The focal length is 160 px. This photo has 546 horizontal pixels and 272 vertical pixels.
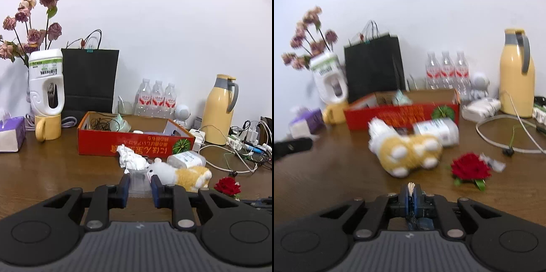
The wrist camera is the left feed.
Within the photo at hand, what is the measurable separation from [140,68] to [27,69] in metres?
0.573

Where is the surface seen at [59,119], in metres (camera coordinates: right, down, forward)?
(-0.251, -0.054, 0.467)

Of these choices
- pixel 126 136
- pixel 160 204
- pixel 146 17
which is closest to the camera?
pixel 160 204

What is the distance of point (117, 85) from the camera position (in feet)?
2.312

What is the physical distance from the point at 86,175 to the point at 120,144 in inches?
4.90

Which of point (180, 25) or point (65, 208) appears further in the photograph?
point (180, 25)

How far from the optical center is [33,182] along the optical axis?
0.836 feet

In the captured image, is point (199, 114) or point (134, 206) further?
point (199, 114)

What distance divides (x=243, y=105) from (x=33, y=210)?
108.0cm

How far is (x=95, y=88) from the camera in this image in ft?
1.932

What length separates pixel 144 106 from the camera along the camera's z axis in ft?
2.301

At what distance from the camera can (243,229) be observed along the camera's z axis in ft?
0.147

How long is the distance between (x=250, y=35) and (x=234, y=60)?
0.280 metres

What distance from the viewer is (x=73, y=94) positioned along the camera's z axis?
1.919 feet

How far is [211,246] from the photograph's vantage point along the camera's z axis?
0.133 feet

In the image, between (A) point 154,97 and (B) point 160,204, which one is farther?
(A) point 154,97

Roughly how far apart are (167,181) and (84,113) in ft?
1.538

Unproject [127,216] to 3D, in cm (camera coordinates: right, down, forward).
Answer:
(-1.5, 12.8, 22.5)

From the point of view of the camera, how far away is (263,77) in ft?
2.513

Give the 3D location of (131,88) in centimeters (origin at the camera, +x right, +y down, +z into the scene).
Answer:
(-2.2, -22.6, 72.0)

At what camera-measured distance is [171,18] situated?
1.983 ft

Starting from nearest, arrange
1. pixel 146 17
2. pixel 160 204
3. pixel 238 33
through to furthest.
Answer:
1. pixel 160 204
2. pixel 146 17
3. pixel 238 33

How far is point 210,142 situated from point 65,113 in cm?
63.5
